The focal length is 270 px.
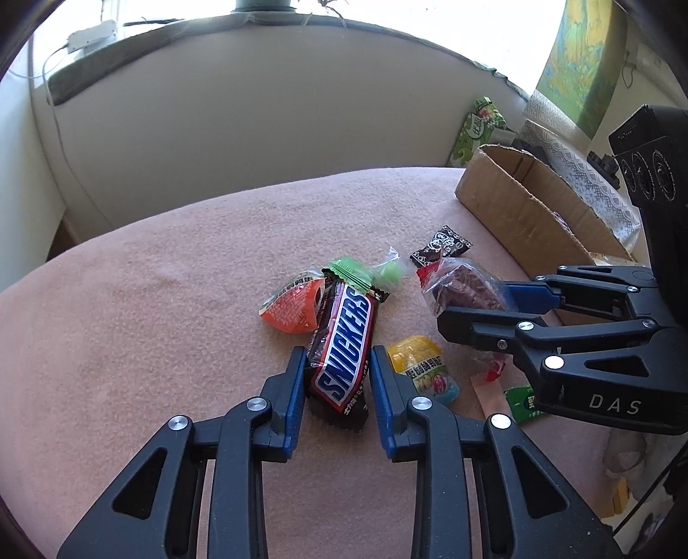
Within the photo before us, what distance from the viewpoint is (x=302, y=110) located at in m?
0.50

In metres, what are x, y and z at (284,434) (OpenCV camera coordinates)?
(-0.016, 0.045, 0.070)

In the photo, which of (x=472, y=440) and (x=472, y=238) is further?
(x=472, y=238)

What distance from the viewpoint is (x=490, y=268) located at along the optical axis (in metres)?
0.19

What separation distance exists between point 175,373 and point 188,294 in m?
0.05

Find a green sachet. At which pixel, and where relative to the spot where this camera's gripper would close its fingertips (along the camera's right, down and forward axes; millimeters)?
(350,275), offset (6, -40, 3)

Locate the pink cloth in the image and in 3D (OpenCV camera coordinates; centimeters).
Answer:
(172, 266), at (-11.0, -1.2, 14.9)

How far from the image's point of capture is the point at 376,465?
104 millimetres

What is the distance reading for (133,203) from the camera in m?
0.44

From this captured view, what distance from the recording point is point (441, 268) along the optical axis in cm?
13.0

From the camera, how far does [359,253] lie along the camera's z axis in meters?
0.18

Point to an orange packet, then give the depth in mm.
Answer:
(292, 307), 129 mm

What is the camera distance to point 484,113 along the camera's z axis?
2.082 feet

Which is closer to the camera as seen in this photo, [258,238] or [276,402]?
[276,402]

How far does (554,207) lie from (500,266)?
7.34 inches

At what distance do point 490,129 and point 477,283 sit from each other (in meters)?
0.84

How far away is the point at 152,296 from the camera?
134 millimetres

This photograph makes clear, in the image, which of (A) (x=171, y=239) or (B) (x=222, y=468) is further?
(A) (x=171, y=239)

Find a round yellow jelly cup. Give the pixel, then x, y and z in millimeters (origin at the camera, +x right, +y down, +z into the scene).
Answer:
(423, 367), at (41, 40, 120)

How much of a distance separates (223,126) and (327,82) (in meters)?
0.25

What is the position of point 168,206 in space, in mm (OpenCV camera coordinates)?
(-396, -182, 503)
